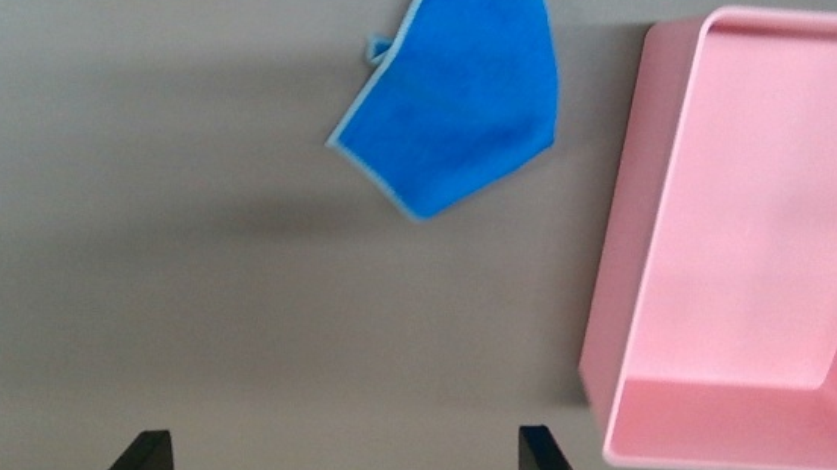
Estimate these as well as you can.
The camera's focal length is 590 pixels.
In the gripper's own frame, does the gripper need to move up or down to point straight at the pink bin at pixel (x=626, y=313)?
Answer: Down.
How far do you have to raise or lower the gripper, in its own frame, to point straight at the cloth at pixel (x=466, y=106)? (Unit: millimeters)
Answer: Up: 113 mm.
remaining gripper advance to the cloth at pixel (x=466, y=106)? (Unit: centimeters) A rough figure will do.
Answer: 28 cm.
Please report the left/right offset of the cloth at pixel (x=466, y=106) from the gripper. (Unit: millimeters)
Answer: Right: 71 mm.
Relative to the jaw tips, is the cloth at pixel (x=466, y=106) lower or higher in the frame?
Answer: Higher.
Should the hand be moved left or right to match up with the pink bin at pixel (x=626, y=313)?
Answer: Right.
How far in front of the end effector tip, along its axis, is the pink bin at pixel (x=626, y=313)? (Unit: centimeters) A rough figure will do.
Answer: 24 cm.
